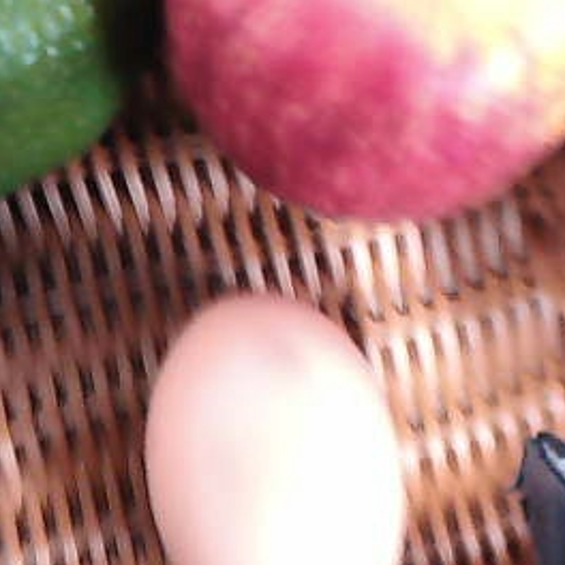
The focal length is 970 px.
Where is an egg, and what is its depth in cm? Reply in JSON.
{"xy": [270, 439], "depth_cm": 15.0}
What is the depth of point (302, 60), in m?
0.123
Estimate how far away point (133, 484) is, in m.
0.189
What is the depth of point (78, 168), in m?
0.189
